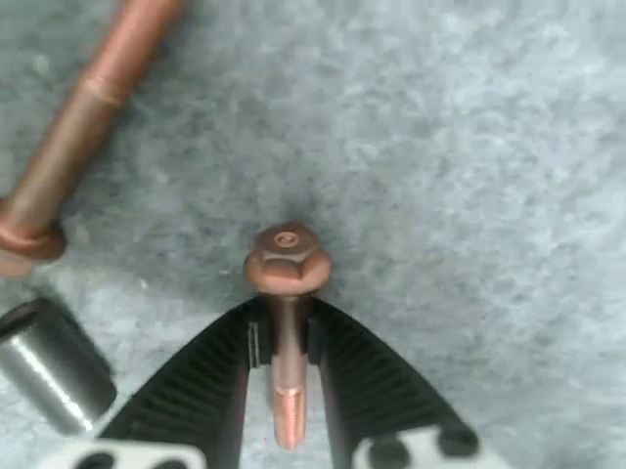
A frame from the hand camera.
Prompt: What's the spatial distance between the surface at (211, 180) and the surface at (367, 308)?
Response: It's about 6 centimeters.

Prompt: The surface at (13, 391) vs the surface at (211, 180): is the first one farther from the camera? True or false?
Response: true

Prompt: Let me know the depth of the surface at (361, 85).
Response: Roughly 10 centimeters from the viewpoint.

